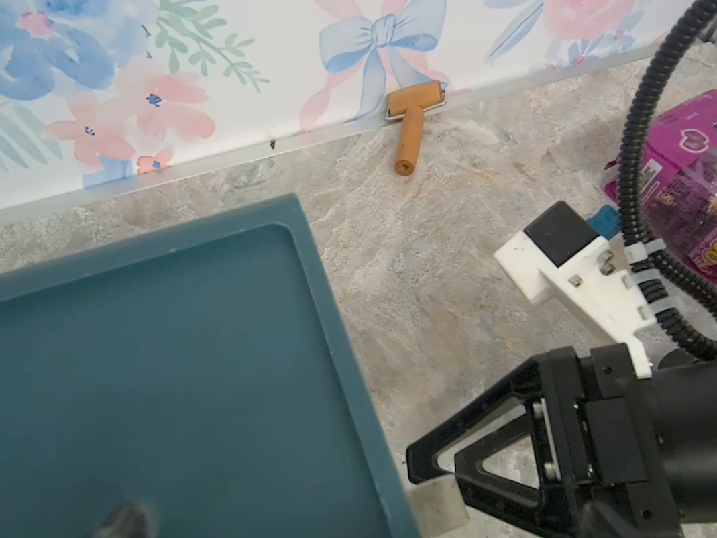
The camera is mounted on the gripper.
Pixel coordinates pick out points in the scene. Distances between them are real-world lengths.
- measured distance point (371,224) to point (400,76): 0.192 meters
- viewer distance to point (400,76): 0.514 meters
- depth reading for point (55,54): 0.376 meters
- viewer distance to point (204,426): 0.111 meters
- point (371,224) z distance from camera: 0.427 meters
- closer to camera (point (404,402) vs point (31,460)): Point (31,460)
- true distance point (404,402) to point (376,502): 0.241 meters
